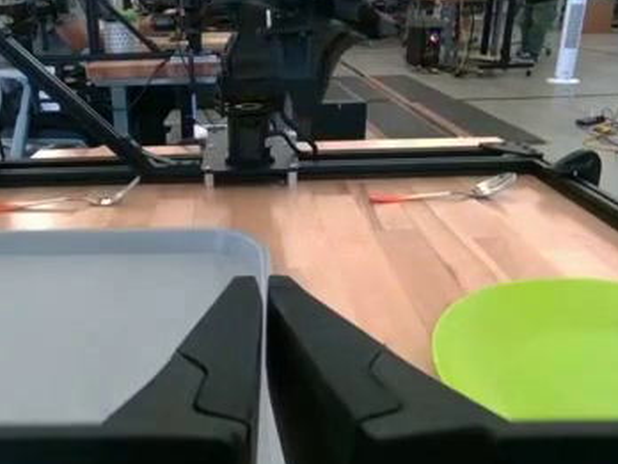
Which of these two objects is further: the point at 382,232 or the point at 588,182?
the point at 588,182

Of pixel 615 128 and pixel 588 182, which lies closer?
pixel 588 182

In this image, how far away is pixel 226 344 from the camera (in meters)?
0.076

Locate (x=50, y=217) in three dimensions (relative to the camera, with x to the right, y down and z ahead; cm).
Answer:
(-30.0, -1.6, 63.1)

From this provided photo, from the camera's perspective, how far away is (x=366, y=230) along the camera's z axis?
0.621 m

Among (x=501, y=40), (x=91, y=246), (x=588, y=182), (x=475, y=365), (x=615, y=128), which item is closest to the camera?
(x=475, y=365)

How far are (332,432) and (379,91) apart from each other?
479.3 cm

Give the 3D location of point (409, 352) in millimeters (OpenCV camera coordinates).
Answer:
(67, 83, 416)

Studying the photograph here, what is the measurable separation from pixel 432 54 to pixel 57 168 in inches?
197.75

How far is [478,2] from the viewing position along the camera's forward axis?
5.085m

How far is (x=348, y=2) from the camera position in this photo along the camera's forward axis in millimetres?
448

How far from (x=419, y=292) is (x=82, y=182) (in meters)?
0.478

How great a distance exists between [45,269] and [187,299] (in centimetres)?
15.2

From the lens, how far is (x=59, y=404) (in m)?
0.342

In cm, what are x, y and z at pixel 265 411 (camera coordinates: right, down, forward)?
(-2.6, 10.4, 33.9)

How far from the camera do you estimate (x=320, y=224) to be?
0.634m

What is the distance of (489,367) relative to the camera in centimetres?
40.6

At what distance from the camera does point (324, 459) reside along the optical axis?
72mm

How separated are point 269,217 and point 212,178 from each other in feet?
0.451

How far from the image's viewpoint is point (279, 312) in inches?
3.52

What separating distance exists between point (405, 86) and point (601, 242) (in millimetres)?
4589

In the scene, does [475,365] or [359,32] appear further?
[359,32]

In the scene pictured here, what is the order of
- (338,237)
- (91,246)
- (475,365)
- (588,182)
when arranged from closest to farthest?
1. (475,365)
2. (91,246)
3. (338,237)
4. (588,182)
